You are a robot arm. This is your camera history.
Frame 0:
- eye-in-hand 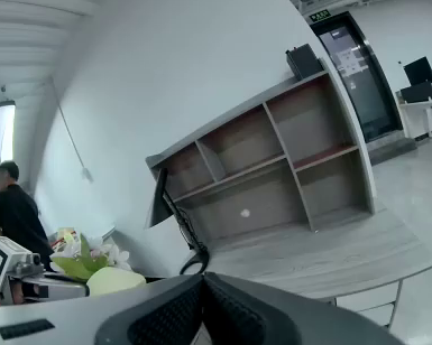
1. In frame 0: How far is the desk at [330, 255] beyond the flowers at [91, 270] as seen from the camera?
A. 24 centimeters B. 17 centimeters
A
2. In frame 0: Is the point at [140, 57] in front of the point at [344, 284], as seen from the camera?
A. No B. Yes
A
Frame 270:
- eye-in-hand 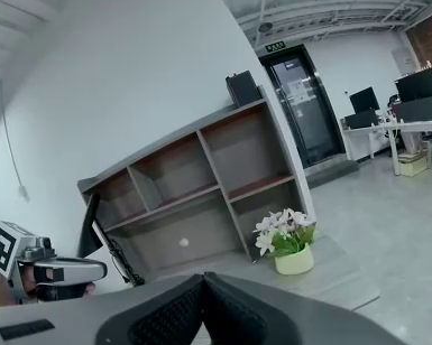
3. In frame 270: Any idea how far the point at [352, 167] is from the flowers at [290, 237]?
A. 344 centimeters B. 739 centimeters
A
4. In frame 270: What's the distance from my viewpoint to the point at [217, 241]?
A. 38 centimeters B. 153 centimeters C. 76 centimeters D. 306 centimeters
C
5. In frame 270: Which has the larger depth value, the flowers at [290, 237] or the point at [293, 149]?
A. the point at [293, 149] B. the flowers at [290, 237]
A
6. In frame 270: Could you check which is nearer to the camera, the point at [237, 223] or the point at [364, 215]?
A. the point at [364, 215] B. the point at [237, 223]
B
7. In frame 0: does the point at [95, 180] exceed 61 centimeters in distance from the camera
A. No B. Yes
B
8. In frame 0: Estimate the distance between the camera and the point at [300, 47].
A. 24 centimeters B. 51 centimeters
B
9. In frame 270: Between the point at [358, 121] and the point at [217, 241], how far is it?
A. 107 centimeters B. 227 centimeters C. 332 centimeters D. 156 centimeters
C
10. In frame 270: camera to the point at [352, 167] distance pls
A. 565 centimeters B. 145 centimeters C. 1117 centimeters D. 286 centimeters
D
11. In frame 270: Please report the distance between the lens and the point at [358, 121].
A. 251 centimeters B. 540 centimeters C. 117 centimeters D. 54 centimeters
A
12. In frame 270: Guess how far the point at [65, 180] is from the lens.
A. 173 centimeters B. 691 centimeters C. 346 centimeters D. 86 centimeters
D
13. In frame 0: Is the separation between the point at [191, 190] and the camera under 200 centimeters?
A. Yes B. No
A
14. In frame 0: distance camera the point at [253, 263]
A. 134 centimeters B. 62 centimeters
B
